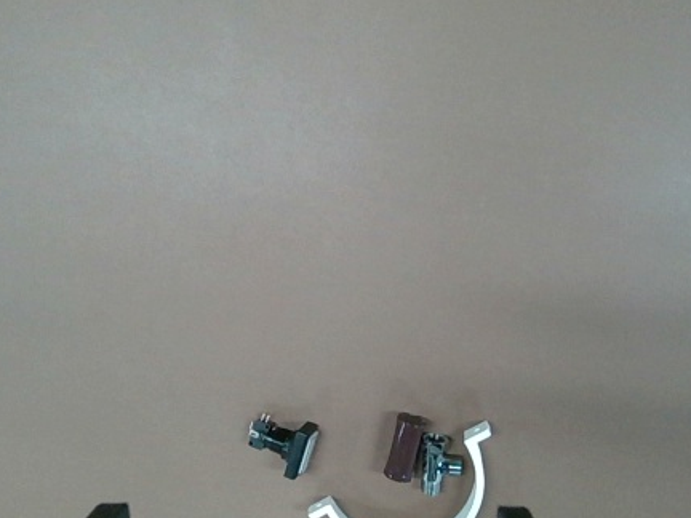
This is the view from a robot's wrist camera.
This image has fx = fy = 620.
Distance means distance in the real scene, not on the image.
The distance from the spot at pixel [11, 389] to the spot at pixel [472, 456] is 47.2 centimeters.
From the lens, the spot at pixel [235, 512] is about 62.1 centimeters away.
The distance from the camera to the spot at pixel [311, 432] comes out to 59.0 centimeters.
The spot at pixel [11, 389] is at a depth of 63.3 centimeters.
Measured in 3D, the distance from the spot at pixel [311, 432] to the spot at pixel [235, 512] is 12.7 centimeters.
